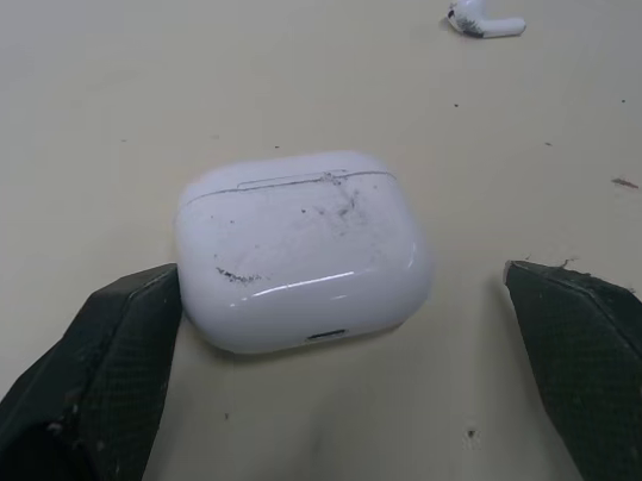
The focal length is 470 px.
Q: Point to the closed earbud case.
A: (300,247)
